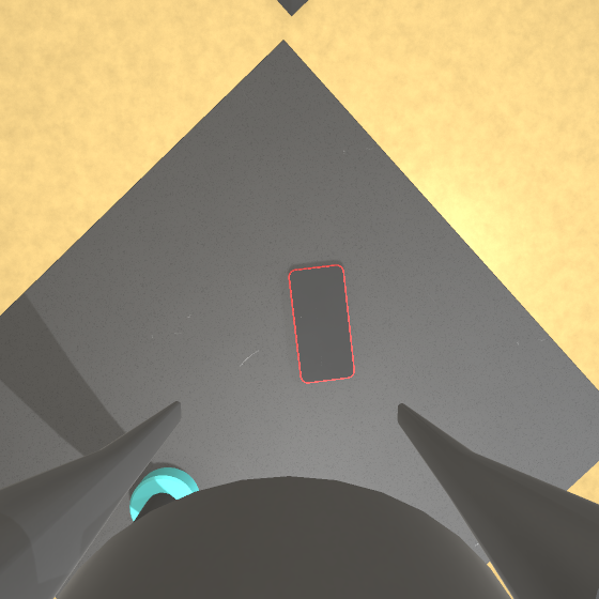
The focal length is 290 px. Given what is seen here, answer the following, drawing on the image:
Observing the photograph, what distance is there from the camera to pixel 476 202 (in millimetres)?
1287

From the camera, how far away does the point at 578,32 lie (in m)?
1.261

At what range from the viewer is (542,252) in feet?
4.288

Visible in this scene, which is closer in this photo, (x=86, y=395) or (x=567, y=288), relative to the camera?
(x=86, y=395)

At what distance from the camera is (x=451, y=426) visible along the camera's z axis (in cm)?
42.0

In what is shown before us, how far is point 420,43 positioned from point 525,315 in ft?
4.632

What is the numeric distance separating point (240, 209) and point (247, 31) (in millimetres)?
1312

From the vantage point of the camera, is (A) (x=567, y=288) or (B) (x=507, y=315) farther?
(A) (x=567, y=288)

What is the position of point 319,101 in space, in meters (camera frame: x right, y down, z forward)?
(0.027, -0.268, 0.391)

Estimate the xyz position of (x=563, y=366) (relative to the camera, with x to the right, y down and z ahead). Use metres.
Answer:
(0.382, 0.097, 0.420)

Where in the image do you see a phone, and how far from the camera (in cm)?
(321,323), 39.8 cm

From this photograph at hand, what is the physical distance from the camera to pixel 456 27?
49.03 inches

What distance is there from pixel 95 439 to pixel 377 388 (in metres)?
0.403

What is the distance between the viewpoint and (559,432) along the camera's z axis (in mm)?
425

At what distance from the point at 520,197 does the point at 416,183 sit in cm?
47.3

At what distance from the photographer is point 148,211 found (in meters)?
0.392

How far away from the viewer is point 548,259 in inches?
51.54
